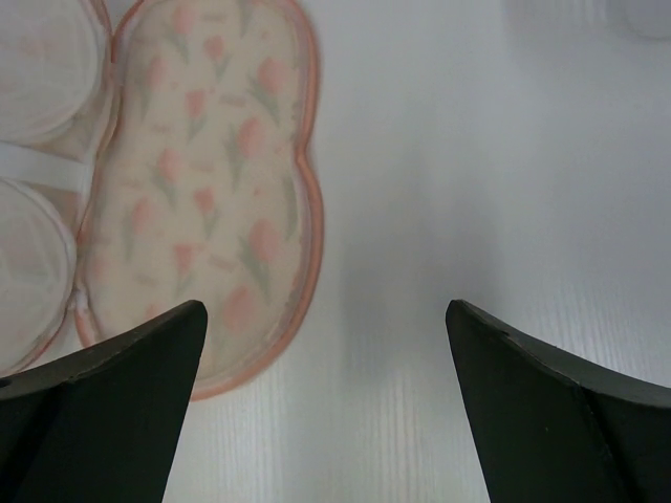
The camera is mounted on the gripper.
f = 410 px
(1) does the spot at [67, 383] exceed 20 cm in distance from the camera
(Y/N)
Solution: N
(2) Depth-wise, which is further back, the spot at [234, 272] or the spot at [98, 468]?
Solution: The spot at [234, 272] is further.
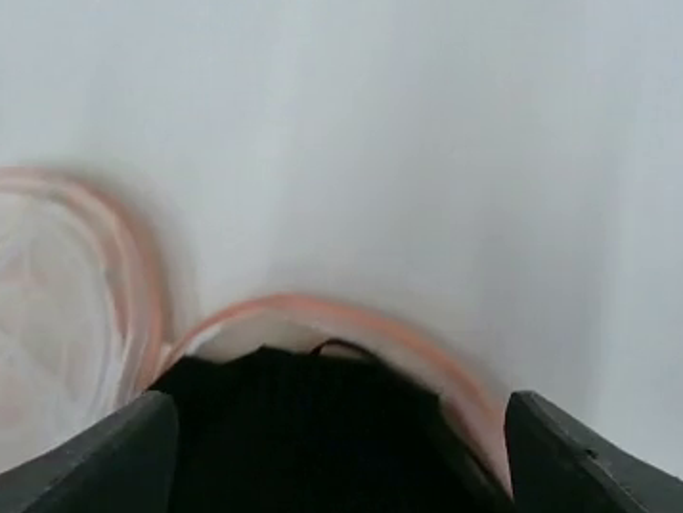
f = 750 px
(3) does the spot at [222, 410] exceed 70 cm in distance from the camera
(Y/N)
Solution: N
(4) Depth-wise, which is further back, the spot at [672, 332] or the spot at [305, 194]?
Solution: The spot at [305, 194] is further.
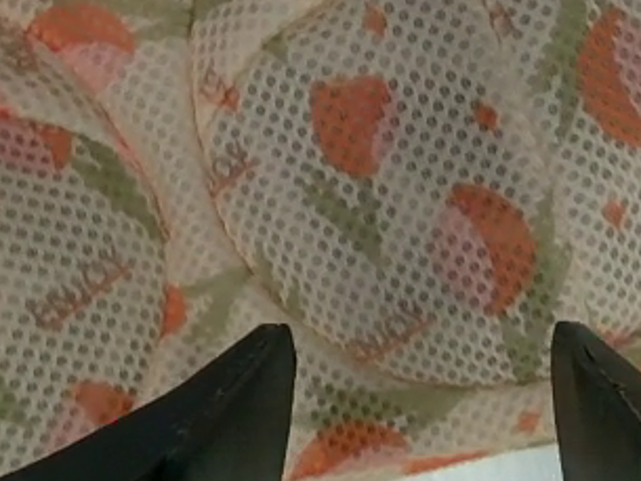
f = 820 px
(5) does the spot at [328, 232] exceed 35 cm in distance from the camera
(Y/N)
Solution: N
